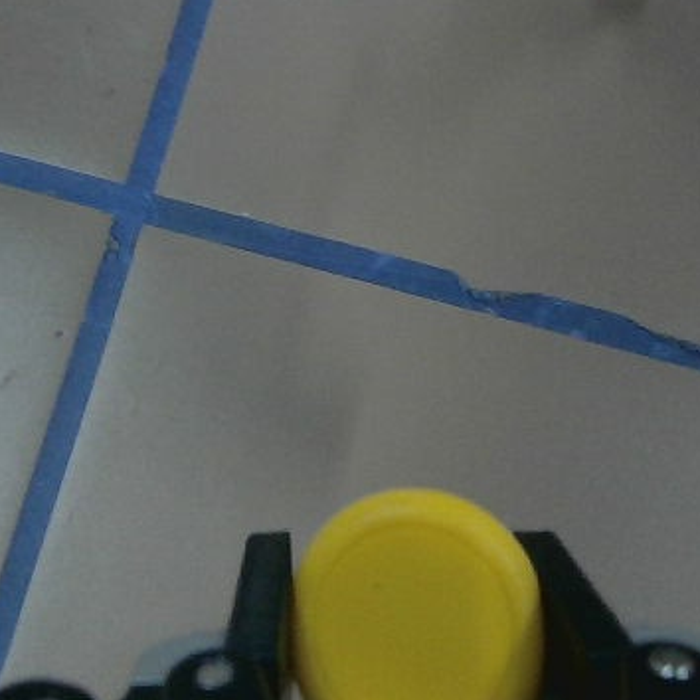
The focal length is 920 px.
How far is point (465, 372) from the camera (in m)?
0.270
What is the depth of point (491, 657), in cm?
13.6
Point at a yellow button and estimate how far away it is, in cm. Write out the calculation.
Position in the image: (418, 610)
Opposite edges: (295, 612), (540, 612)
Apparent size = 540 - 295 = 245 px
Actual size ≈ 3.7 cm
Distance = focal length × actual size / apparent size = 920 × 3.7 / 245 = 13.9 cm
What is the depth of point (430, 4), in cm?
28.7
